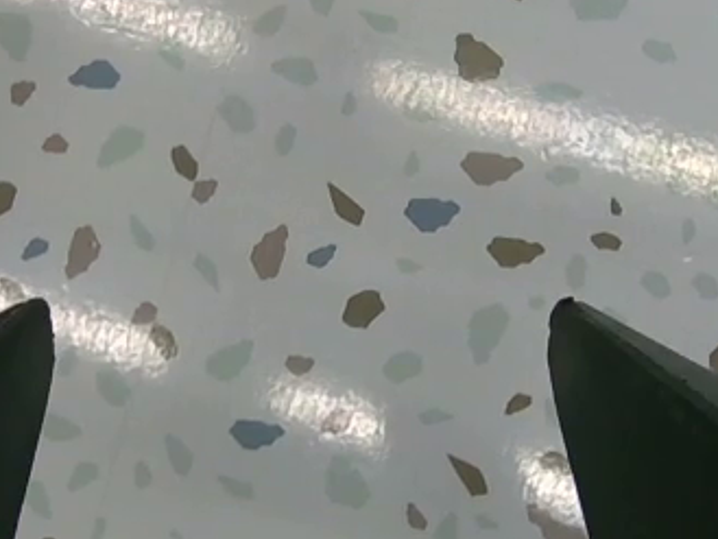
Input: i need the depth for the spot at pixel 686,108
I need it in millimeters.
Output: Maybe 299 mm.
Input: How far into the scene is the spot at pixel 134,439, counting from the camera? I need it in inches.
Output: Close to 12.6 in.
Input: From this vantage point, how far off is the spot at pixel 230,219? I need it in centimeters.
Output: I'd say 31.3 cm.
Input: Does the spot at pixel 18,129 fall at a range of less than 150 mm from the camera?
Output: no
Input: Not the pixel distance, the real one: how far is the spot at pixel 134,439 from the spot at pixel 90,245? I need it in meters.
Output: It's about 0.074 m.
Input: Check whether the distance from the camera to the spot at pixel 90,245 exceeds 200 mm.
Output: yes
